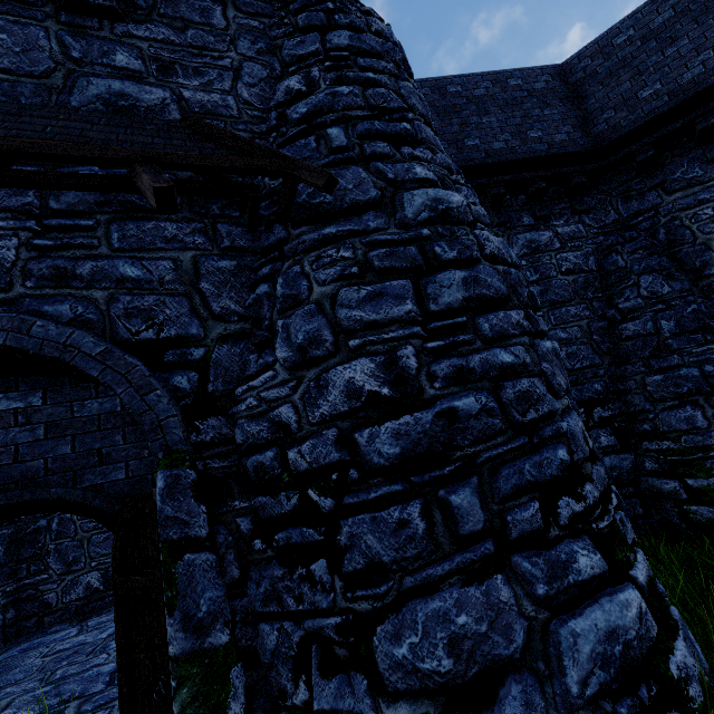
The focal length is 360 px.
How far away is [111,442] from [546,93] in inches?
438

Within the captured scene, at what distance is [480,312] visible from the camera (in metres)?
3.62

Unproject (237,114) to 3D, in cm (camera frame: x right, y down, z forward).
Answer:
(-151, -305, 449)

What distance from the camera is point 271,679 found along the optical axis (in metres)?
2.99

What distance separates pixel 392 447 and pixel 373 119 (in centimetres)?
400

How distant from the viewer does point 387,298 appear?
330cm

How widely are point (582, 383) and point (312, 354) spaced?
6564mm

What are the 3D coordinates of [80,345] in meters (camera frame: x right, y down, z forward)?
(-2.44, -0.10, 3.16)

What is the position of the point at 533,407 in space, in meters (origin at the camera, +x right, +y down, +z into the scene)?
(1.66, 0.48, 3.35)

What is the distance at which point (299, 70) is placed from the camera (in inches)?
189

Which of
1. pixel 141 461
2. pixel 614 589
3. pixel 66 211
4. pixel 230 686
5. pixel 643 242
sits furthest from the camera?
pixel 643 242

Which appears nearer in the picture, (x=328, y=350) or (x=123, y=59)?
(x=328, y=350)

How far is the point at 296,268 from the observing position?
3.66m

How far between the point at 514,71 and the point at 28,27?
366 inches

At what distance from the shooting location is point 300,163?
316 cm

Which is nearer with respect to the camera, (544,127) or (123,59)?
(123,59)

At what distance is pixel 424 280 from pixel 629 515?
674 cm

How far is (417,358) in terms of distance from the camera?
3.20 meters

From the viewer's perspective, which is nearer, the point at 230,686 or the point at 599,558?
the point at 230,686

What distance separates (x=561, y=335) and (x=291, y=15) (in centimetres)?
731

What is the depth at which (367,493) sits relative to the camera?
2818mm

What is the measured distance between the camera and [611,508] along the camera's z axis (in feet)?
11.5

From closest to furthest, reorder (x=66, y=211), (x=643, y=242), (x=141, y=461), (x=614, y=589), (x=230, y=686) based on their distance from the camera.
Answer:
(x=230, y=686), (x=614, y=589), (x=66, y=211), (x=141, y=461), (x=643, y=242)
